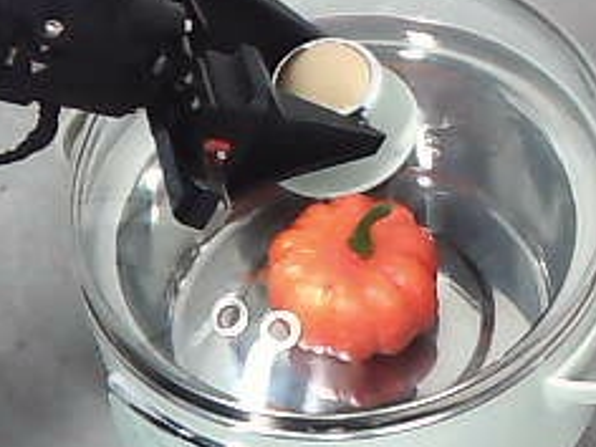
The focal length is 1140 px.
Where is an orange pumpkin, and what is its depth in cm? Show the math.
Location: (352, 271)
Edge pixels: (268, 277), (435, 277)
Size in the image = 435 - 268 = 167 px
Real size ~ 7.7 cm
Distance = focal length * real size / size in the image = 1140 * 7.7 / 167 = 52.6 cm
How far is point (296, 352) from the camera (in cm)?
53.1
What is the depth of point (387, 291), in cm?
51.0
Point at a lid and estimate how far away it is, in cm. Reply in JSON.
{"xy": [508, 172], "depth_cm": 54.1}
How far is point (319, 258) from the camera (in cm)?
51.3
